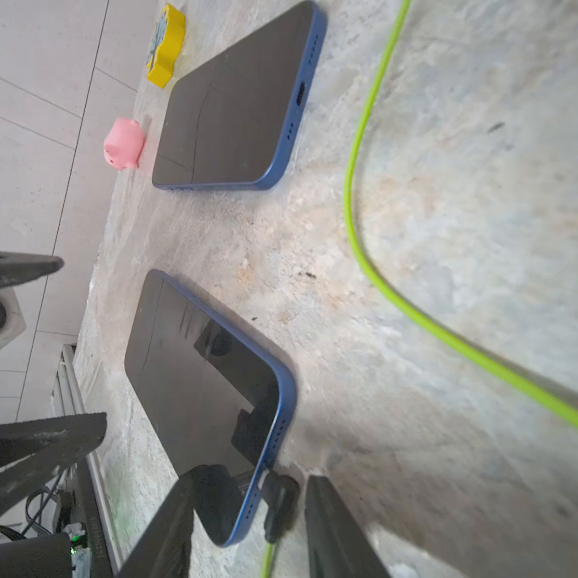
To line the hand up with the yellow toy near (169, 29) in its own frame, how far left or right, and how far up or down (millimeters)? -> left: 70 mm and up: 160 mm
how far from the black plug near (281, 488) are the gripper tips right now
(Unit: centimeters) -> approximately 1.4 cm
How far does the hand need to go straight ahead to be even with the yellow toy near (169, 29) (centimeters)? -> approximately 27.4 cm
